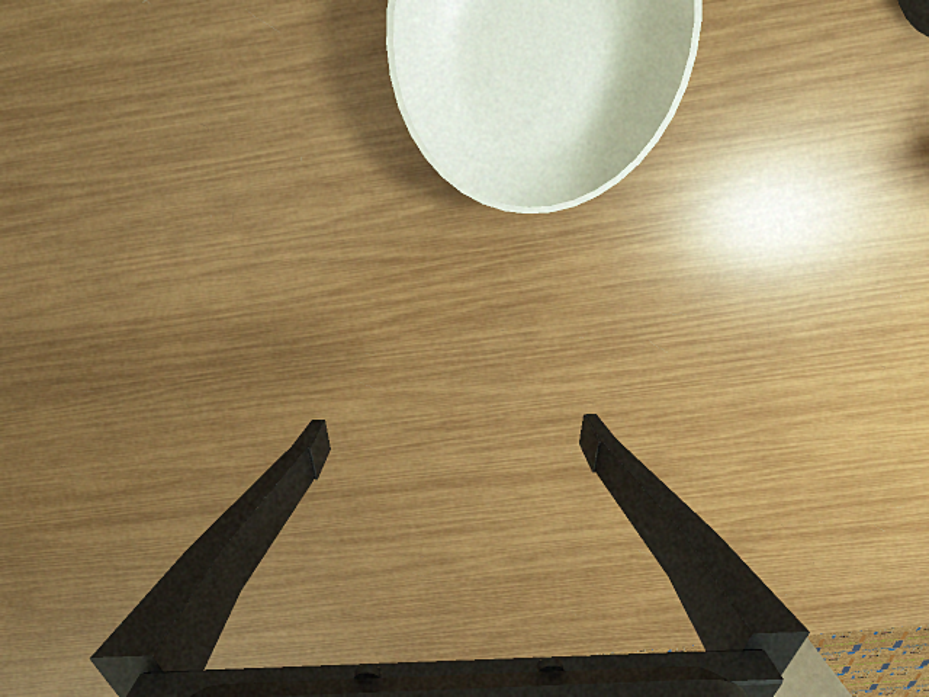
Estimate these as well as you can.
Prompt: How much lateral travel brings the tool tip in line with the bowl @ (539,90)? Don't use digits.
Response: four centimetres to the right

Prompt: Which is closer to your fingertips, the point at (797,567) or the point at (637,0)?
Response: the point at (637,0)

Prompt: Please find the distance between the point at (523,299) and the gripper's fingertips. Don't use digits.
Response: eleven centimetres

Prompt: How much does the wrist need to advance for the fingertips to be even with the bowl @ (539,90)? Don't use digits.
Response: ten centimetres

